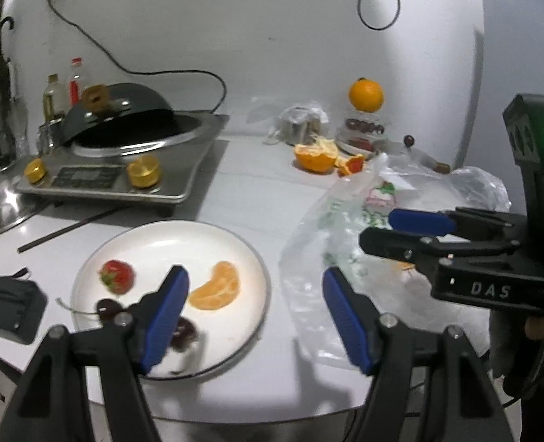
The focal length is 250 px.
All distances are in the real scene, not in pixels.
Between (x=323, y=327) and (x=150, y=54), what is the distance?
75.6cm

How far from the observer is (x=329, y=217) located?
1.054 ft

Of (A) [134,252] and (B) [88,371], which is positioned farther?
(A) [134,252]

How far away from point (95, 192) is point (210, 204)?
174mm

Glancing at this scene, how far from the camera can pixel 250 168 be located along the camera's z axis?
50.1 cm

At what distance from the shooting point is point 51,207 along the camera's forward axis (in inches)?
12.34

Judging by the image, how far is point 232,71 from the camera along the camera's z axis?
0.595 metres

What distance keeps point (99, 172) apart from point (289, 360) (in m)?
0.324

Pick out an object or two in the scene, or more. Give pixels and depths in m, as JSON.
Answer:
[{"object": "desk", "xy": [239, 198], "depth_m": 0.395}, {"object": "orange segment", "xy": [217, 287], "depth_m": 0.208}, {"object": "strawberry", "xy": [117, 277], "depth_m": 0.193}, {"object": "plate", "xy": [175, 238], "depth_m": 0.265}]

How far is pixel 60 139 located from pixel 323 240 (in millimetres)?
547

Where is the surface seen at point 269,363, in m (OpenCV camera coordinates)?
(0.000, 0.118, 0.181)

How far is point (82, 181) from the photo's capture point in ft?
0.863

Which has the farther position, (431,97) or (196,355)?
(431,97)

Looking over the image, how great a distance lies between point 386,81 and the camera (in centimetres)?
64.5

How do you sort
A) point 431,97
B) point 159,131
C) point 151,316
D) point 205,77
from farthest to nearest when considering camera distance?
point 431,97 > point 205,77 > point 159,131 > point 151,316

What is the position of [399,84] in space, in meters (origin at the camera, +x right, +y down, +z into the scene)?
(0.435, -0.442, 0.653)

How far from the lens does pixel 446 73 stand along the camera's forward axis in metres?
0.625

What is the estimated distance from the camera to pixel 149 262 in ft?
0.802
